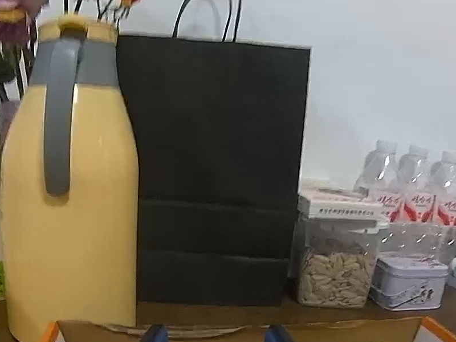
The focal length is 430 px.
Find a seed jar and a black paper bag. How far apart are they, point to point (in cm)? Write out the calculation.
Seed jar: at (337, 255), depth ≈ 52.9 cm
Black paper bag: at (215, 174), depth ≈ 50.8 cm
Difference across the image ≈ 18.4 cm
Depth difference = 52.9 − 50.8 = 2.1 cm
Total distance = √(difference across the image² + depth difference²) = √(18.4² + 2.1²) = 18.5 cm
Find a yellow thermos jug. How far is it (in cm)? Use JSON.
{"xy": [69, 203], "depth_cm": 34.6}
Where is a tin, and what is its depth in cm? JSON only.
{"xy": [408, 286], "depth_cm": 54.1}
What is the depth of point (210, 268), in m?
0.526
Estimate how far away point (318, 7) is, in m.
0.566
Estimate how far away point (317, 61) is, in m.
0.589
